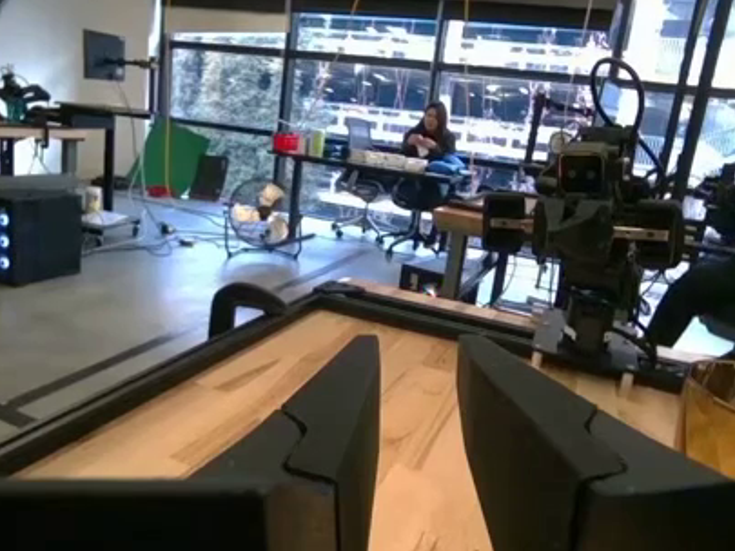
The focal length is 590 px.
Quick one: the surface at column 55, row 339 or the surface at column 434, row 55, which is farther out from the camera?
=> the surface at column 434, row 55
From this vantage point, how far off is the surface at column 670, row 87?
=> 13.2 ft
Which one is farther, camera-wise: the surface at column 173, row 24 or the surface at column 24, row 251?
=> the surface at column 173, row 24
